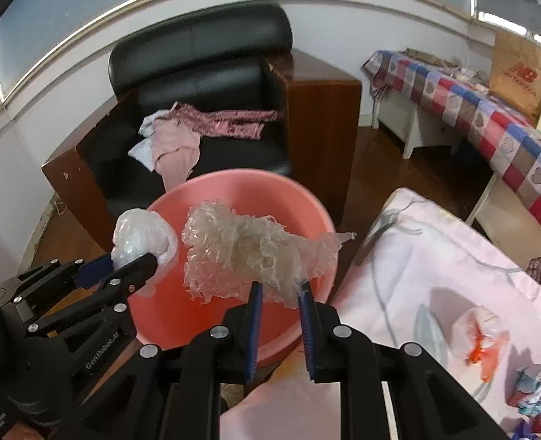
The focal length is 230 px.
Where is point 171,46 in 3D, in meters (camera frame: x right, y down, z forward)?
(-0.410, -0.705, 0.690)

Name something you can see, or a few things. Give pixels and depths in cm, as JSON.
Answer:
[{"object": "pink-covered worktop", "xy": [449, 250], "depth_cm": 20.6}]

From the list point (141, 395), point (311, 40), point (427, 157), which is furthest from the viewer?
point (427, 157)

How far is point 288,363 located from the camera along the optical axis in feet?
0.540

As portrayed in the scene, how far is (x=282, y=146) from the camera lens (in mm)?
603

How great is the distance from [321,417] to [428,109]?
1113 millimetres

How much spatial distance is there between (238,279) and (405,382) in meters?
0.099

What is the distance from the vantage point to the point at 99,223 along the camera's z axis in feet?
2.031

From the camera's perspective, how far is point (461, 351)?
141 mm

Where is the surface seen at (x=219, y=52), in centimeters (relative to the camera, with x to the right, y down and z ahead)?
(-21.0, -66.8, 74.1)

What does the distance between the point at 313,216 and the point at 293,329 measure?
0.119 m

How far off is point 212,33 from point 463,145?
1481mm

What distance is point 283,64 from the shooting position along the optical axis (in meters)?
0.594

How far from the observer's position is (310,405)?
14.0 cm

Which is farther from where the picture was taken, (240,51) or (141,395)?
(240,51)

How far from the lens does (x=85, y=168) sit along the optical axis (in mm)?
475

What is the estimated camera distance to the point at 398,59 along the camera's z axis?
0.840 metres

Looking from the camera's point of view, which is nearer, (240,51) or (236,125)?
(236,125)
